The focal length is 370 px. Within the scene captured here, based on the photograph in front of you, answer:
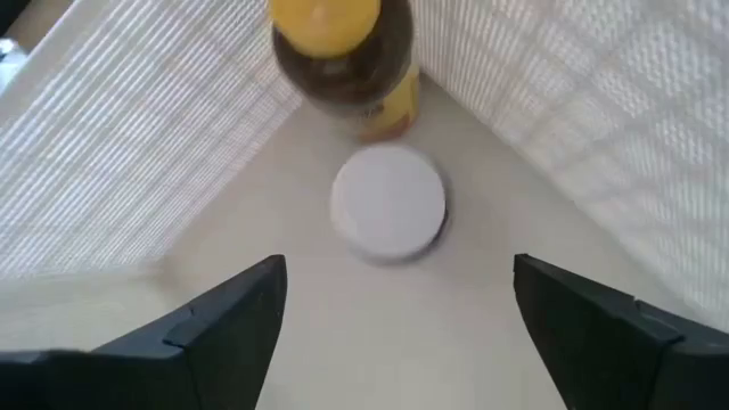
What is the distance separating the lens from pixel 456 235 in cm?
26.0

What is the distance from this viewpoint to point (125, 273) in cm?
26.8

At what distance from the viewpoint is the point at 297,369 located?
0.894ft

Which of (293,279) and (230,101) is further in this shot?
(293,279)

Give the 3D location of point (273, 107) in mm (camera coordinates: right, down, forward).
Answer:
(-70, -70, 265)

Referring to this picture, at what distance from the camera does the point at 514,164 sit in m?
0.255

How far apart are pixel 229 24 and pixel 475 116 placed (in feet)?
0.542

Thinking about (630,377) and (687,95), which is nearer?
(630,377)

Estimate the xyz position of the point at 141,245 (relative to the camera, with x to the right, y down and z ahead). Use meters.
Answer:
(-0.167, 0.029, 0.268)

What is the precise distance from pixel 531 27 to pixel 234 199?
233 millimetres

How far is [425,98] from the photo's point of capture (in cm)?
26.8

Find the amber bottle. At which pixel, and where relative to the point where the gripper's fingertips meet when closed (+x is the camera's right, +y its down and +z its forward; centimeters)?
(345, 56), offset (-2.2, -8.3, 5.2)

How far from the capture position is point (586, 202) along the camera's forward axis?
0.761ft

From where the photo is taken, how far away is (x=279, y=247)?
0.282 m

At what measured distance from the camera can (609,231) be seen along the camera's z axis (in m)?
0.237

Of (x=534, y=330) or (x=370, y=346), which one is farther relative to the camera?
(x=370, y=346)

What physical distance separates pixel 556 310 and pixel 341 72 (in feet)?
0.432

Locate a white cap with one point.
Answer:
(390, 202)

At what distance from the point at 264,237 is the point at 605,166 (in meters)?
0.226
